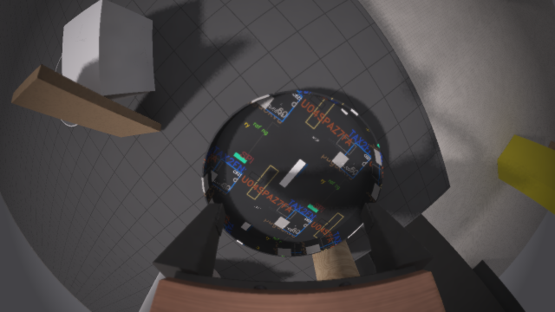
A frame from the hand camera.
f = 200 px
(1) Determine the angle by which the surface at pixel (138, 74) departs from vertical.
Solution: ~0°
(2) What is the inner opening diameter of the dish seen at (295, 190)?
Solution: ~135mm
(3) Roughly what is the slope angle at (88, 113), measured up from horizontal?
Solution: ~66°
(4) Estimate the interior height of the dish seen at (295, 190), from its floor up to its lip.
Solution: ~18mm
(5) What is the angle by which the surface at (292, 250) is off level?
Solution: ~88°
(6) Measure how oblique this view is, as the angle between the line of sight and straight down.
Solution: ~18°
